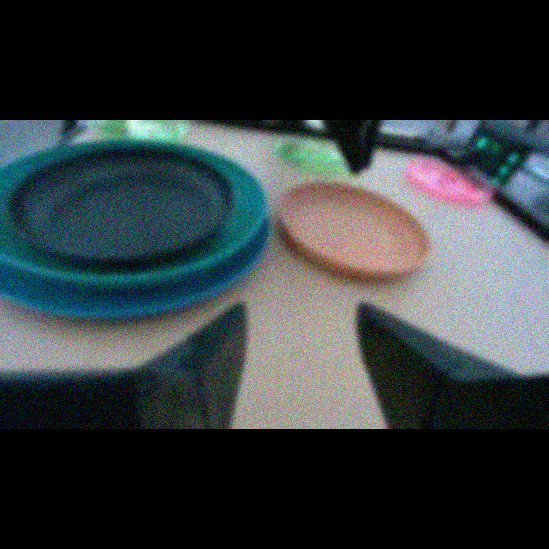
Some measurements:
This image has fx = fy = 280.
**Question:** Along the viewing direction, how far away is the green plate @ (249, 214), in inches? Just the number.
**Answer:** 11.6

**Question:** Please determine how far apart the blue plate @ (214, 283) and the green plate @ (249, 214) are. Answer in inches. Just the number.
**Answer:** 4.0

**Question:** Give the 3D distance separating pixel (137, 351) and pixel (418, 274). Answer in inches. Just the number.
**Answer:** 11.5

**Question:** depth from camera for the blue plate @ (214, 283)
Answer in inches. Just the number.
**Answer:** 9.0

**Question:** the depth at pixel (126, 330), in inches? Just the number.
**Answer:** 8.1

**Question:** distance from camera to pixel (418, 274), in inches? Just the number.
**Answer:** 12.5

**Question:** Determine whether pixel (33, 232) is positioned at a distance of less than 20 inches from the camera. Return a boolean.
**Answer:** True

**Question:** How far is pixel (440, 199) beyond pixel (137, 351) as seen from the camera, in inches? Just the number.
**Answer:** 11.3

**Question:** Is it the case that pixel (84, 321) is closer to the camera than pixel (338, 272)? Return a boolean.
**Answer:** True

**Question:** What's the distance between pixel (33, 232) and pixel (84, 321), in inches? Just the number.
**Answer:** 3.8

